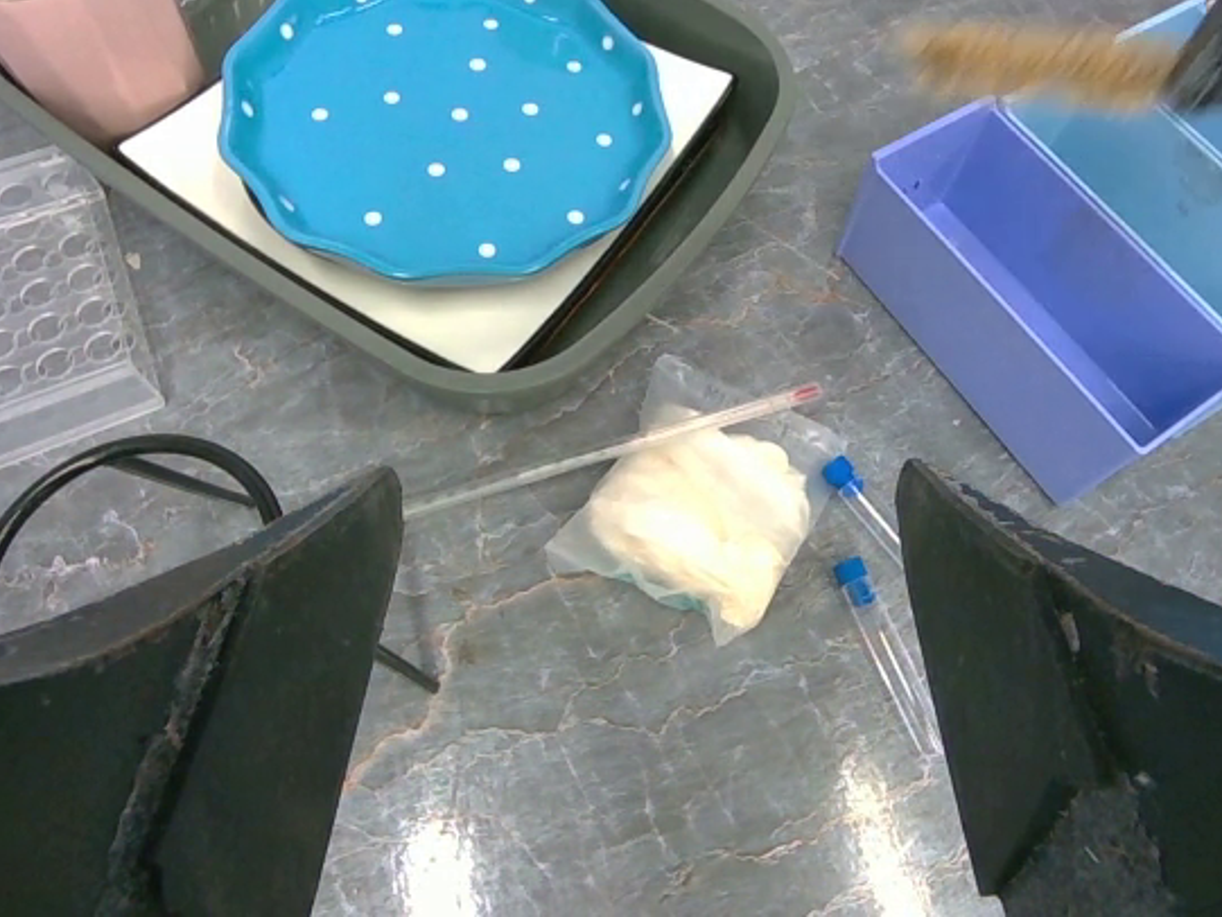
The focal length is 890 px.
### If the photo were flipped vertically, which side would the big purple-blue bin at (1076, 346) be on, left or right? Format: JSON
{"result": "right"}

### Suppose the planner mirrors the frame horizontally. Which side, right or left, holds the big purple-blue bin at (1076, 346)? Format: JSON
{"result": "left"}

